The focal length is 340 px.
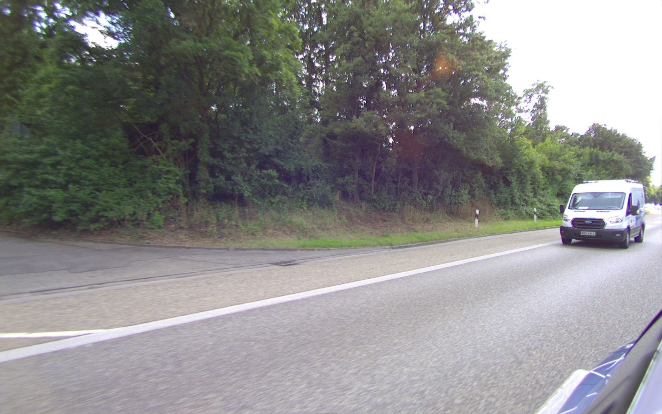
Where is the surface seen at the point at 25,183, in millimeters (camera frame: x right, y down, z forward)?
(-8068, -518, 9178)

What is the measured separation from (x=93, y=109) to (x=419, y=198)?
14902 mm

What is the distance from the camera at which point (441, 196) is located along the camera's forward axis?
2082 centimetres

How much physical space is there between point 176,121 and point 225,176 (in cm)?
388

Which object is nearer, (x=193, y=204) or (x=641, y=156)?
(x=193, y=204)

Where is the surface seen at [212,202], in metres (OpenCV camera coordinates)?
(-3.99, -0.02, 11.98)

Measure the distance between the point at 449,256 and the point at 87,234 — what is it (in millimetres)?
10124

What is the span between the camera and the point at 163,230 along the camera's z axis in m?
10.1

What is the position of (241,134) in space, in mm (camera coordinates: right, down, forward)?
(-2881, -2218, 11568)

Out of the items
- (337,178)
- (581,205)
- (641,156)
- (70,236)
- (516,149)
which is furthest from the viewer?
(641,156)

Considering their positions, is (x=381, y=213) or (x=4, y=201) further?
(x=381, y=213)

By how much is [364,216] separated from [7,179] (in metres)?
12.1

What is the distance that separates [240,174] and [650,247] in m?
14.9

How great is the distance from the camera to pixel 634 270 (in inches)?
306

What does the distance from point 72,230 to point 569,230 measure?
16.6m

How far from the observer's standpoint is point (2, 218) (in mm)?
9889

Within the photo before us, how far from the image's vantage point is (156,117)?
10.6 m

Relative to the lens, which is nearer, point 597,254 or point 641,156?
point 597,254

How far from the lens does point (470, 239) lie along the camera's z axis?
14.6 m

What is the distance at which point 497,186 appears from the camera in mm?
26797

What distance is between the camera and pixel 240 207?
12461 mm

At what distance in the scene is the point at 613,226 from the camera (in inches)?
468

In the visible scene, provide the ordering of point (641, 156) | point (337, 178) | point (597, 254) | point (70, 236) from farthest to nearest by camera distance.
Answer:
point (641, 156) → point (337, 178) → point (597, 254) → point (70, 236)
